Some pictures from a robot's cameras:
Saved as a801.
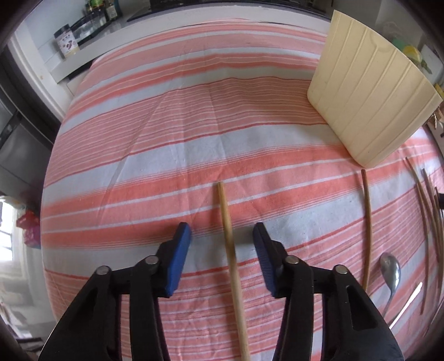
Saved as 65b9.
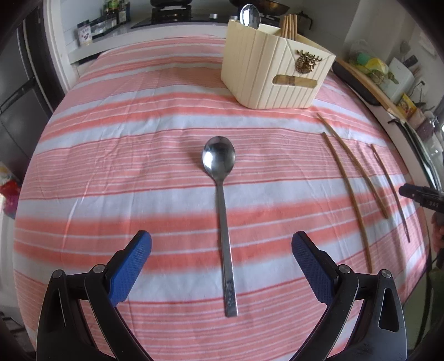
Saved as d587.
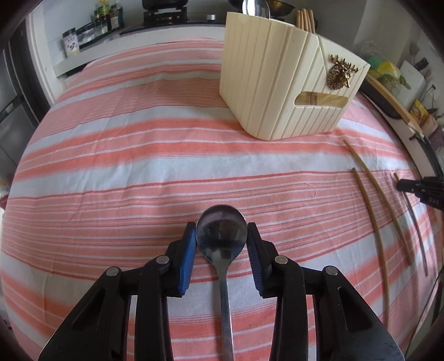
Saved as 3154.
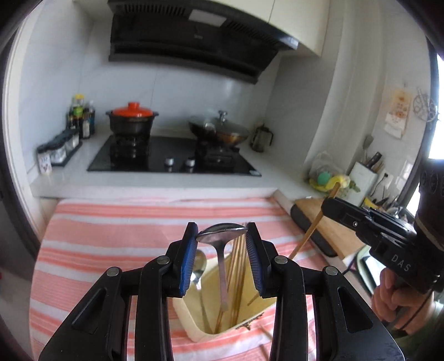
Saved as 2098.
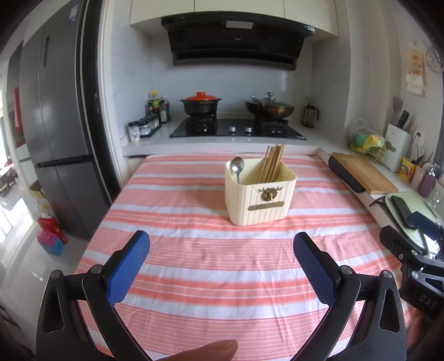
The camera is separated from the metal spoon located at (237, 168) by 18.1 in.
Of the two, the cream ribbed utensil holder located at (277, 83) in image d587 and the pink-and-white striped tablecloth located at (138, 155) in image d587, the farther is the pink-and-white striped tablecloth.
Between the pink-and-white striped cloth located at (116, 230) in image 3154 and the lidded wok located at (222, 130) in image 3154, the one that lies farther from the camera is the lidded wok.
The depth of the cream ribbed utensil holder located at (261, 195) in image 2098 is 15.0 in.
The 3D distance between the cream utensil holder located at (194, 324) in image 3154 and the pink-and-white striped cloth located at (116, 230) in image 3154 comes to 13.4 in.
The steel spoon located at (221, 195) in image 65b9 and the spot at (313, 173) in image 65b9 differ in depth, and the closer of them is the steel spoon located at (221, 195) in image 65b9.
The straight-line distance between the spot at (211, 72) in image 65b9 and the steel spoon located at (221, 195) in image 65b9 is 10.5 in.
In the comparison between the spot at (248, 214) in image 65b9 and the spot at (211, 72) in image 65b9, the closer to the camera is the spot at (248, 214) in image 65b9.
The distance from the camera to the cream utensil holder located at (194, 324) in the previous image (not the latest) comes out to 7.1 in.
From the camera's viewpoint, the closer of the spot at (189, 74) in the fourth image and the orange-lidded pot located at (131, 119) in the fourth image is the orange-lidded pot located at (131, 119) in the fourth image.
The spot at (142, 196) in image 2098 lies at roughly 20.5 in from the camera.
